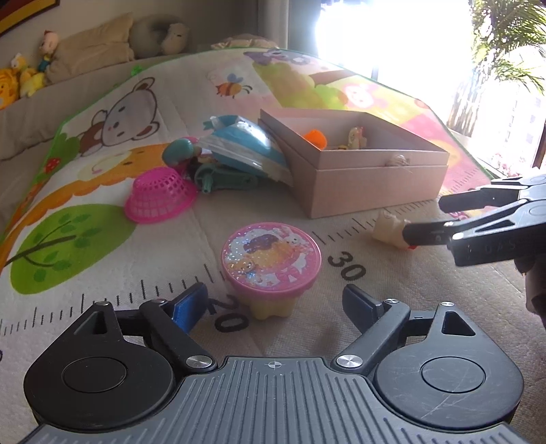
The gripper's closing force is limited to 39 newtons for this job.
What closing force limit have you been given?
39 newtons

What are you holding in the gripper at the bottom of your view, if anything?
Nothing, as far as I can see.

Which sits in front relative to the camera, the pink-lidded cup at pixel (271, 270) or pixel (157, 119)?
Pretty sure it's the pink-lidded cup at pixel (271, 270).

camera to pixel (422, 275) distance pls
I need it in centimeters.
The depth is 18.5 cm.

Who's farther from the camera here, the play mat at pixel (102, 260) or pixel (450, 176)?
The farther one is pixel (450, 176).

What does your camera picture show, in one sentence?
It shows black gripper parts around a cartoon-printed surface with a round pink-topped object, an open box and a few other small items on it.

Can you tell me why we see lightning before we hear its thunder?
Light travels much faster than sound, so the flash reaches us first.

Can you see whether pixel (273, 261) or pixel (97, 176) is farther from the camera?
My answer is pixel (97, 176).

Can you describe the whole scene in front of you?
I see a surface covered with a colourful cartoon print, with a round pink-topped object in the middle and an open pinkish box behind it. A few other small items lie around, including a pink round object and something blue and white. Black gripper parts are visible at the bottom and on the right, with a pale sofa and bright light in the background.

